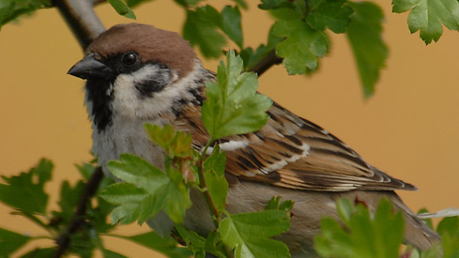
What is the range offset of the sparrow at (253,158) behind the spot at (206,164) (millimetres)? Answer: 108 millimeters
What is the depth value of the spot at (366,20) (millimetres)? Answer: 351 millimeters
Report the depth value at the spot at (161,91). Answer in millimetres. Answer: 372 millimeters
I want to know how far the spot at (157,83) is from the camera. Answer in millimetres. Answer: 371 millimeters
